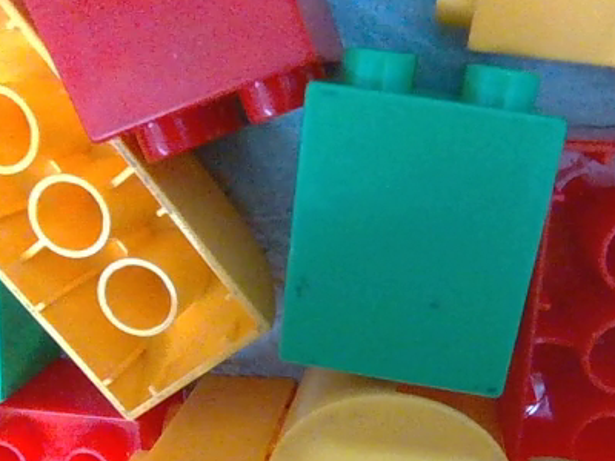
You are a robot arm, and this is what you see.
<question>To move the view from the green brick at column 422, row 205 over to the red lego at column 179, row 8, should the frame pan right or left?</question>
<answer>left</answer>
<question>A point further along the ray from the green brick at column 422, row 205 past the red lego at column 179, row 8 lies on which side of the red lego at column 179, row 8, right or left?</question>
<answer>left</answer>
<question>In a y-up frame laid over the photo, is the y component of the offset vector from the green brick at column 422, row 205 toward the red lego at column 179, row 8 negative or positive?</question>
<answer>positive</answer>
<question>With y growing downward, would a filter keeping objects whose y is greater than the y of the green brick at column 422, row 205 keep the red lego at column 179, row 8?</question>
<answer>no</answer>
